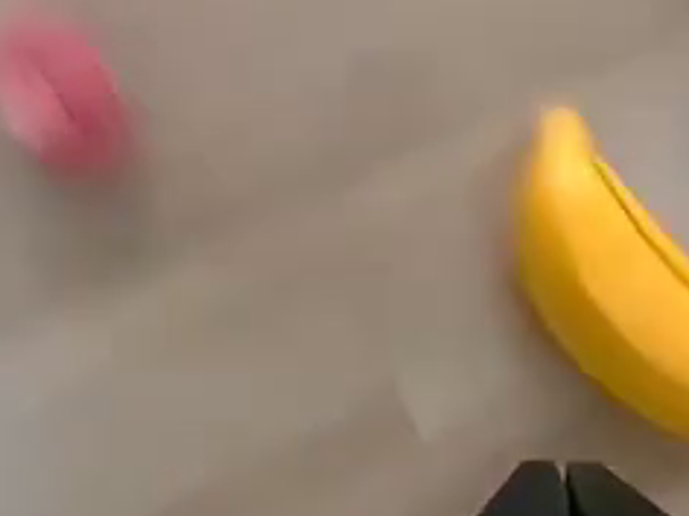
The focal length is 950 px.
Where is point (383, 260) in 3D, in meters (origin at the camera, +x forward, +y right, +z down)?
(0.233, 0.010, 0.001)

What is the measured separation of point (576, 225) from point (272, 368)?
0.264ft

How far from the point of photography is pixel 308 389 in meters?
0.233

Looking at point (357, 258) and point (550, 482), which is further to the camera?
point (357, 258)

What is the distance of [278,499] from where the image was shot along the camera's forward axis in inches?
9.18

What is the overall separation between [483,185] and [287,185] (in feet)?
0.155

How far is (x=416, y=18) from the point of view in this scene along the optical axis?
0.233 metres

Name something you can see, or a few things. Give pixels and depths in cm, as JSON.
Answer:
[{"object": "banana", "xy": [661, 325], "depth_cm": 20.7}]

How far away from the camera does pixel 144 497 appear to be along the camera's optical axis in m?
0.231

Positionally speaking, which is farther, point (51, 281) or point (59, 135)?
point (51, 281)

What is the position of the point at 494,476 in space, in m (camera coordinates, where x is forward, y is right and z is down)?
(0.236, 0.039, 0.056)

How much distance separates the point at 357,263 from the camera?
23.3 centimetres

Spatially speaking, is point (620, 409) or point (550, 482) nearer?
point (550, 482)

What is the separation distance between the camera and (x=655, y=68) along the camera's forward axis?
9.30 inches

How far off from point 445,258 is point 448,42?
52 mm

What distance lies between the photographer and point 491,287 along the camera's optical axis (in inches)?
9.26

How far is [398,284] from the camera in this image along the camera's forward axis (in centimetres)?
23.4
